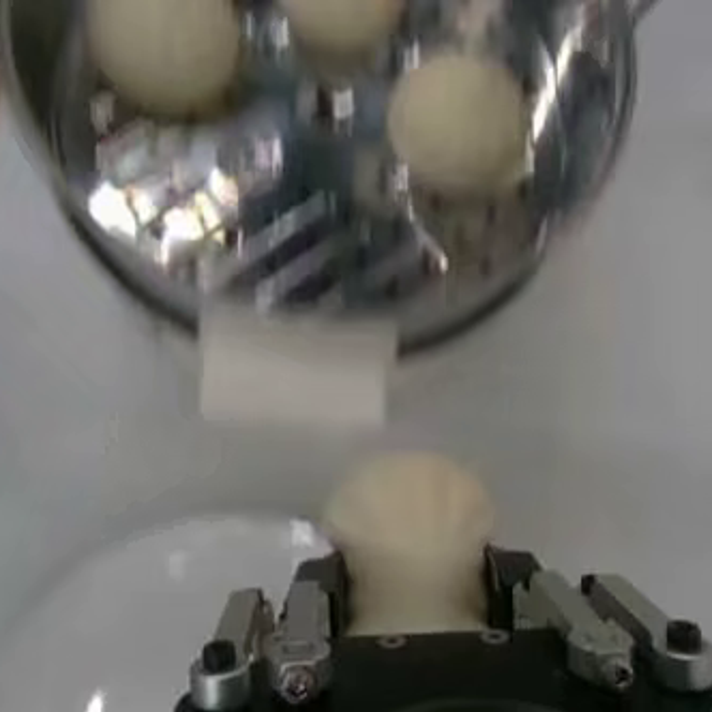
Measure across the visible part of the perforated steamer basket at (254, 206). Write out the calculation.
True size ≈ 24.4 cm
Opposite edges: (48, 175), (605, 175)
Size in the image = 605 - 48 = 557 px
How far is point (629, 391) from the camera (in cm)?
55.9
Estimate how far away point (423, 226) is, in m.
0.39
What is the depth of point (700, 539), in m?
0.54
